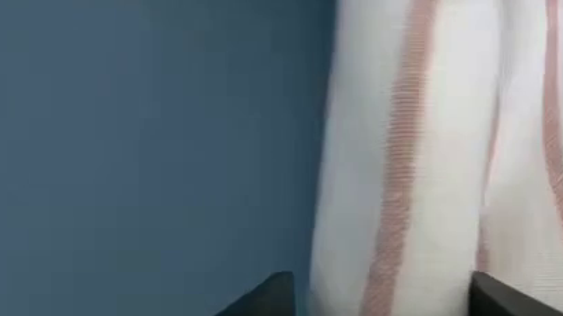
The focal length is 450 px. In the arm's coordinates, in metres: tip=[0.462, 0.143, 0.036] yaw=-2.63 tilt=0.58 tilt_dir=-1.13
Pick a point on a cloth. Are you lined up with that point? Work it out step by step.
Cloth: at (536, 162)
Spot straight below the gripper: (381, 289)
Error right in the picture ≈ 0.054 m
Error up in the picture ≈ 0.042 m
Picture right, in the arm's axes = (cos(yaw), sin(yaw)) = (cos(-2.63), sin(-2.63)) = (-0.872, -0.490)
Picture up, in the arm's axes = (-sin(yaw), cos(yaw)) = (0.490, -0.872)
Move = error right × picture right + error up × picture up = 0.054 × (-0.872, -0.490) + 0.042 × (0.490, -0.872) = (-0.027, -0.063) m
New position = tip + move = (0.462, 0.143) + (-0.027, -0.063) = (0.435, 0.080) m
Distance to move = √((-0.027)² + (-0.063)²) = 0.069 m
Lined up (within 0.02 m)? 0.069 ≥ 0.02, so no
